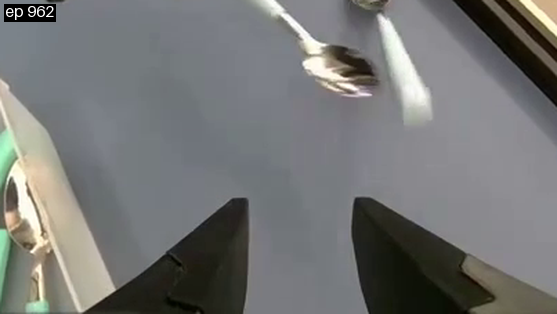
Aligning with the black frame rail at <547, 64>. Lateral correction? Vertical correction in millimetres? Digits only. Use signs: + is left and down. (-158, -8)
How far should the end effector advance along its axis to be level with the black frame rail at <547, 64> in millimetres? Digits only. 176
